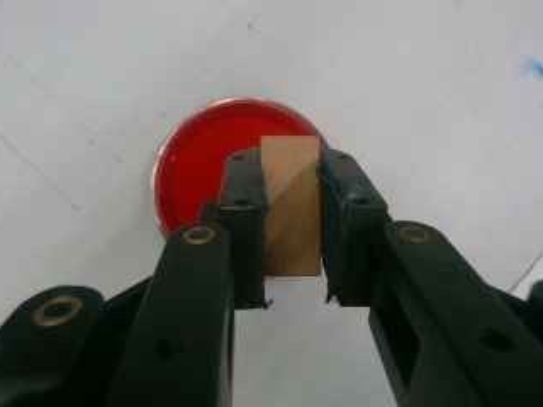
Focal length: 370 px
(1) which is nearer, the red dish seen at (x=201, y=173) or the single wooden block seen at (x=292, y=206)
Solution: Should be the single wooden block.
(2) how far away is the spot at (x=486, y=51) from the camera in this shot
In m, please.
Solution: Close to 0.176 m.
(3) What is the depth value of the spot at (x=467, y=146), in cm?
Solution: I'd say 17.1 cm.
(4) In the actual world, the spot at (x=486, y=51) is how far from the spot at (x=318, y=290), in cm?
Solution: About 13.9 cm, straight-line.
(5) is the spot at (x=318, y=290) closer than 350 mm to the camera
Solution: Yes
